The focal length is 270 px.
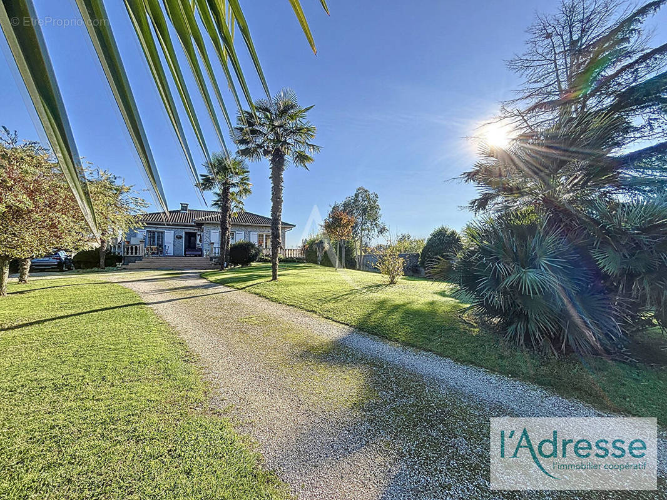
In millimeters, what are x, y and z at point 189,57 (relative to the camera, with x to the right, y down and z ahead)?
(-361, -483, 663)

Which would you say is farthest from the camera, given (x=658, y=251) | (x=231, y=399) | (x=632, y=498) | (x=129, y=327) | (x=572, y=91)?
(x=572, y=91)

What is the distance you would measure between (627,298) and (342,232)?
15.3 m

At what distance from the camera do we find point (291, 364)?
3842 millimetres

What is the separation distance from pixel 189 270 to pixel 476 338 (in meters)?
17.3

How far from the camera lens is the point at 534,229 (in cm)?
444

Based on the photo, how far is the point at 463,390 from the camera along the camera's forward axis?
10.7 ft

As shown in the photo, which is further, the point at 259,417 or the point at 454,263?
the point at 454,263

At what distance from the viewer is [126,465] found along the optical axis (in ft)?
6.55

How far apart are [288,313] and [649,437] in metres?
5.80

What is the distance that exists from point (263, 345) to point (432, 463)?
3083 millimetres

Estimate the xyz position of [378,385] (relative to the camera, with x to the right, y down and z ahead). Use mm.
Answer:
(570, 1703, 3332)

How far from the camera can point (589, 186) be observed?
171 inches

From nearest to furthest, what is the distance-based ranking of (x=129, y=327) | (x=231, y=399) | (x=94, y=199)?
(x=231, y=399), (x=129, y=327), (x=94, y=199)

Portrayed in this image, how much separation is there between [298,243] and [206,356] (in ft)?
74.2

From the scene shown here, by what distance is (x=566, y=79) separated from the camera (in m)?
7.89

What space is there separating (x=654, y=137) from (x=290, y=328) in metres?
8.88

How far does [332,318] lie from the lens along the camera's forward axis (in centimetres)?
617

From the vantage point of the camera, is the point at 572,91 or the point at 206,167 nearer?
the point at 206,167

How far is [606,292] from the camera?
13.3 feet

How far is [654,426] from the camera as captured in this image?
267cm

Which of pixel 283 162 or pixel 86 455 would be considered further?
pixel 283 162

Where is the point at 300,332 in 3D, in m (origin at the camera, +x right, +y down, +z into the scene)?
(-0.65, 1.63, 5.25)
